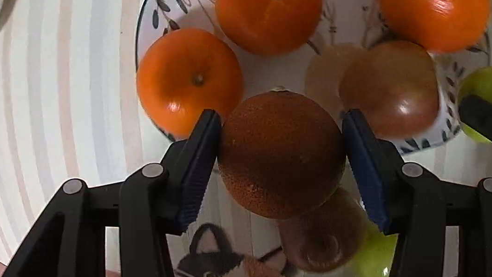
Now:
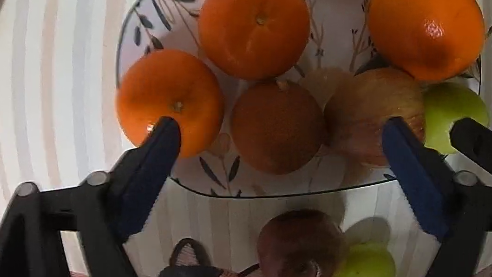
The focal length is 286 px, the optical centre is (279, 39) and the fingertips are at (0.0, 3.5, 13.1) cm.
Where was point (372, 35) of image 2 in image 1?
[382, 11]
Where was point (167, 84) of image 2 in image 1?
[187, 61]
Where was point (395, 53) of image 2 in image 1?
[406, 27]
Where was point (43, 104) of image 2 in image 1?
[61, 96]
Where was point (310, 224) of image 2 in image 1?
[330, 200]
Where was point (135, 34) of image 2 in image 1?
[153, 17]
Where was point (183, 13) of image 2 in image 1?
out of view
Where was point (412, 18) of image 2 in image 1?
out of view
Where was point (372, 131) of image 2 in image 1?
[389, 102]
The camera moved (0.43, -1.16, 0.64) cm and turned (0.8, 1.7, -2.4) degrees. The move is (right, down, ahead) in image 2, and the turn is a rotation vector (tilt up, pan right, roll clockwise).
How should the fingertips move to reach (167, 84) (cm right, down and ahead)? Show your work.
In image 1: (187, 61)
Lens distortion: too large to triangulate
Estimated depth ≈ 13.5 cm
Right of the camera ≈ -5.7 cm
Down from the camera ≈ 2.3 cm
From the fingertips = (right, down, depth) - fingertips = (-5.7, 2.3, 13.5) - (0.0, 3.5, 13.1) = (-5.7, -1.2, 0.4) cm
If I closed now, would that point be between the fingertips? no
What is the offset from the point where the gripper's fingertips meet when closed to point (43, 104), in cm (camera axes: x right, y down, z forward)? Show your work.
In image 1: (61, 96)
Lens distortion: too large to triangulate
Estimated depth ≈ 16.9 cm
Right of the camera ≈ -19.2 cm
Down from the camera ≈ 5.2 cm
From the fingertips = (right, down, depth) - fingertips = (-19.2, 5.2, 16.9) - (0.0, 3.5, 13.1) = (-19.2, 1.7, 3.8) cm
If I closed now, would that point be between the fingertips? no
